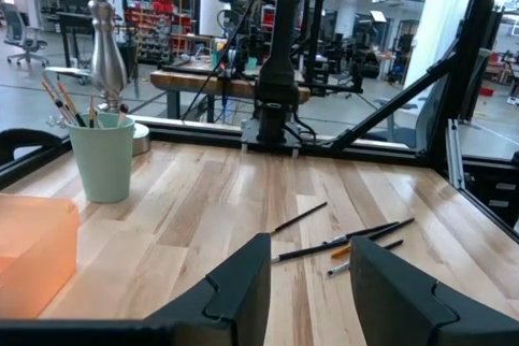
Horizontally speaking, is the green cup at (102, 144) right of the tool tip?
no
What's the along-axis gap between the gripper tips and the green cup at (102, 144) in centimetres? Number only.
33.4
